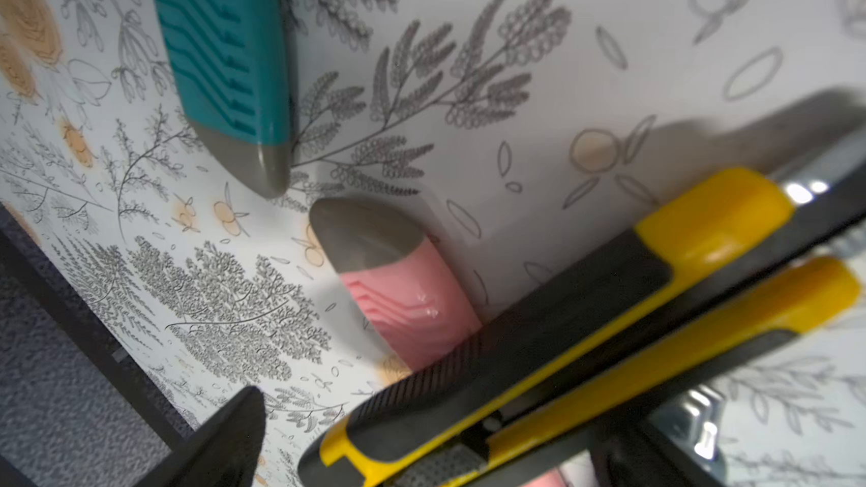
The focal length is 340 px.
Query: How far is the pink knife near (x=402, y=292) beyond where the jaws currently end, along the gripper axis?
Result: 6 millimetres
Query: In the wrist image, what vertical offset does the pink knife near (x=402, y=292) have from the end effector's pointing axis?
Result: 30 millimetres up
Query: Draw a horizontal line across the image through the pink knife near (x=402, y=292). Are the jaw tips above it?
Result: no
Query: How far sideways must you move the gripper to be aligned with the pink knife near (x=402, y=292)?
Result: 5 millimetres left
